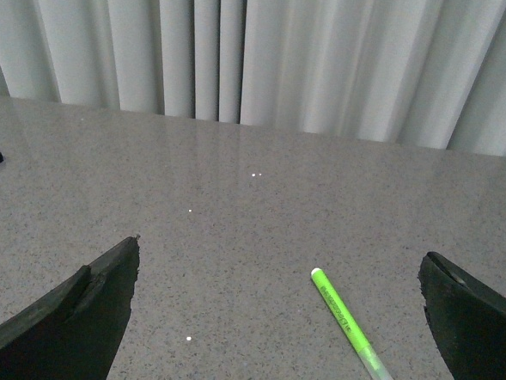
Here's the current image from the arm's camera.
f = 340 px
I want to touch the green marker. How should I move, in my own frame?
Right 9.7 cm / down 22.0 cm / forward 11.5 cm

